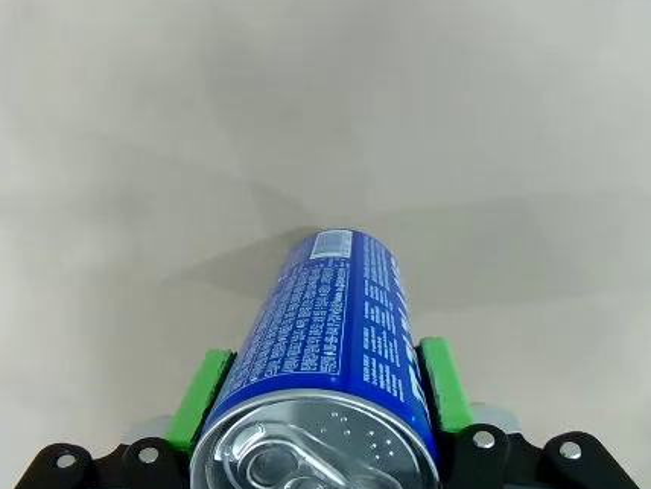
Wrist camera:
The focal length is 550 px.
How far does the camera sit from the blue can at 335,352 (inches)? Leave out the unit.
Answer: 4.4
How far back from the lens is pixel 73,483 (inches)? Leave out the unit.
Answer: 3.6
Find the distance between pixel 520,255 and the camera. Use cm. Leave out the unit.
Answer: 25.5
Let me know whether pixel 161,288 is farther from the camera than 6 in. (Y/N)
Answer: Y
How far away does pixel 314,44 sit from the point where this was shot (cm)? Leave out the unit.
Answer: 22.3
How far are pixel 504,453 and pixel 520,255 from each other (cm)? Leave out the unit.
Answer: 17.2
